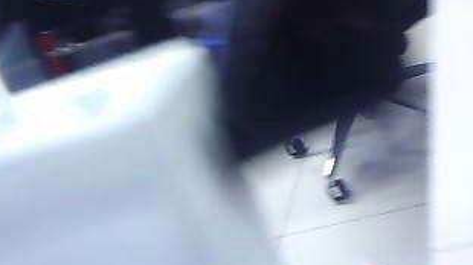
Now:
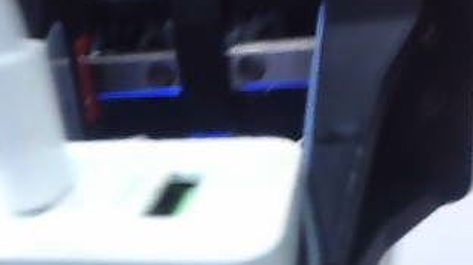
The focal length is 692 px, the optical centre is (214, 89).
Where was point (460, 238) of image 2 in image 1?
out of view
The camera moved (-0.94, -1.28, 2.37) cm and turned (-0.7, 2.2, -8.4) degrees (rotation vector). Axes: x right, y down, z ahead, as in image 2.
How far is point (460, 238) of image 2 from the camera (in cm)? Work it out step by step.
Same point in image 1: out of view, so can't triangulate
Depth by eye ≈ 66.7 cm
